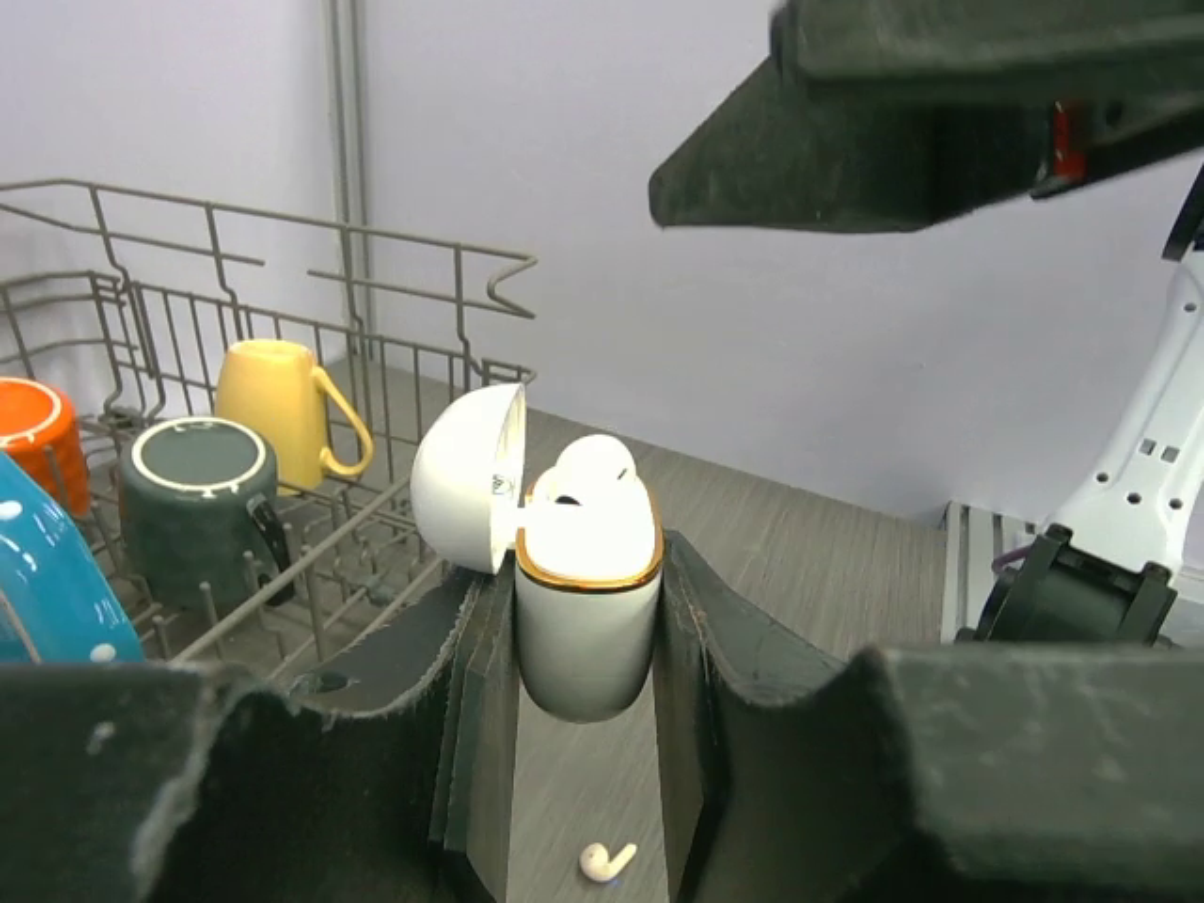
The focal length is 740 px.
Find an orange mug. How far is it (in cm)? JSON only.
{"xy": [40, 431], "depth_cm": 46.6}
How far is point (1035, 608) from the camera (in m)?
0.39
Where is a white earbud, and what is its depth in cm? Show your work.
Position in the image: (599, 866)
Edges: (580, 863), (629, 863)
Size in pixels = 629 - 580 = 49 px
True size ≈ 2.6 cm
Distance = focal length · true size / size in pixels = 740 · 2.6 / 49 = 39.3 cm
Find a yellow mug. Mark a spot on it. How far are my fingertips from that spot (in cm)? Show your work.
Where the fingertips would meet: at (587, 546), depth ≈ 14.9 cm
Yellow mug: at (273, 386), depth ≈ 51.7 cm
Forward = object depth - fingertip depth = 51.7 - 14.9 = 36.8 cm
Right of the fingertips ≈ -22.9 cm
Down from the fingertips ≈ -6.7 cm
Straight-line distance = √(forward² + right² + down²) = √(36.8² + (-22.9)² + (-6.7)²) = 43.9 cm
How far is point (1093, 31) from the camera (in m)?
0.10
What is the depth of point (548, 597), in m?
0.11
